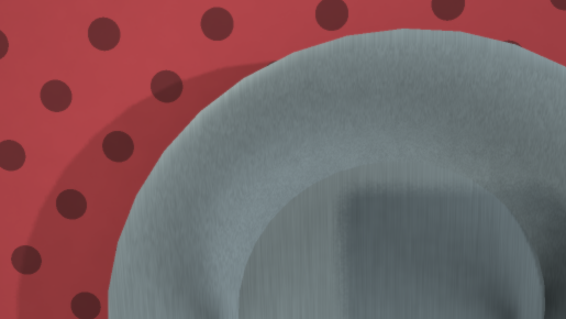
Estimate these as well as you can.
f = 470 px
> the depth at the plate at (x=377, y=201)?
126 millimetres.
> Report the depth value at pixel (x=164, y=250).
118 millimetres.
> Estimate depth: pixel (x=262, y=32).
122 millimetres.
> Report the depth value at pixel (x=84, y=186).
127 millimetres.
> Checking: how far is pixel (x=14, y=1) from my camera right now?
118 millimetres.
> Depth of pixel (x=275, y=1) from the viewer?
120 millimetres.
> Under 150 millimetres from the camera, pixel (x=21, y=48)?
Yes.
